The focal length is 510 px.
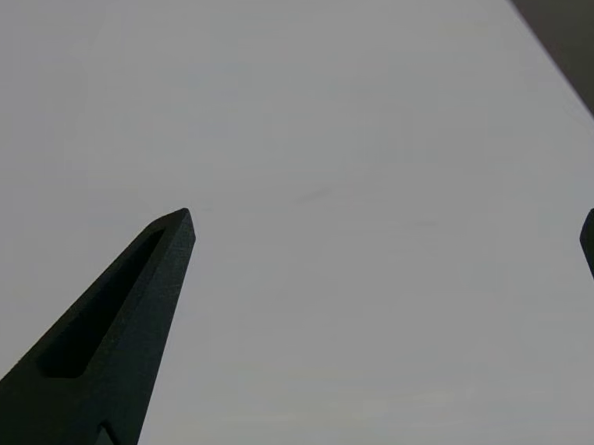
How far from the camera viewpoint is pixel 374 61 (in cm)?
44.8

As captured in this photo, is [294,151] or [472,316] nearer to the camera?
[472,316]

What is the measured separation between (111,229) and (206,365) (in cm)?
10.0

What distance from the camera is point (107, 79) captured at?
14.59 inches

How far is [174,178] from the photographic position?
318mm

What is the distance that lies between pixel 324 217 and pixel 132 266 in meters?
0.223

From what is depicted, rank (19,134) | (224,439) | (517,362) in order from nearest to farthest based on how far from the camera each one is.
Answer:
(224,439)
(517,362)
(19,134)

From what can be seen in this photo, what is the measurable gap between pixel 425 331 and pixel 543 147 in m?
0.226

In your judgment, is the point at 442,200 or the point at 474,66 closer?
the point at 442,200

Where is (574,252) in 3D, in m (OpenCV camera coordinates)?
(0.190, 0.020, 0.338)

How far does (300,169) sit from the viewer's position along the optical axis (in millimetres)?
343

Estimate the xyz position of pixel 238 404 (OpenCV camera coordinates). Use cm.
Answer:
(-2.7, 8.6, 23.1)

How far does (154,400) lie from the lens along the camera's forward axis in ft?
0.739

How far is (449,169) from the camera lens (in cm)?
37.0

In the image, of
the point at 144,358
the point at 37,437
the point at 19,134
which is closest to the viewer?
the point at 37,437

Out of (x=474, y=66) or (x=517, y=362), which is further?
(x=474, y=66)

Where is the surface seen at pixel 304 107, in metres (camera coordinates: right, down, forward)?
(0.006, -0.087, 0.388)

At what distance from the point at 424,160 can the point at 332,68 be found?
11.9cm

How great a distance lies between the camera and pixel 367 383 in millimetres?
249

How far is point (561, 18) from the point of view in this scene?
28.84 inches

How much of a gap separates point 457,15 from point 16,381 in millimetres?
565

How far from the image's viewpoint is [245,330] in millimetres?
258

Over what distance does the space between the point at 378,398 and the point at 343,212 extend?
12.3 centimetres
